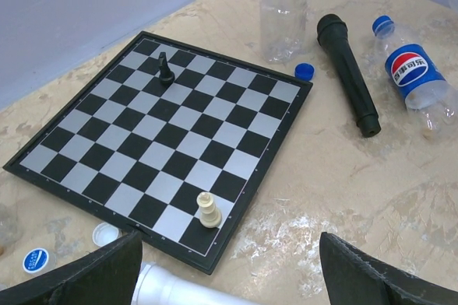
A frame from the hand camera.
From the viewpoint of this photo, the bottle at pixel (431, 99) is 41.1 cm away.
With the gripper as reference, the bottle at pixel (431, 99) sits to the right.
Aligning the TCP with the small blue cap at pixel (304, 70) requires a shift to the right.
The gripper's remaining advance to be level with the small blue cap at pixel (304, 70) is 38.0 cm.
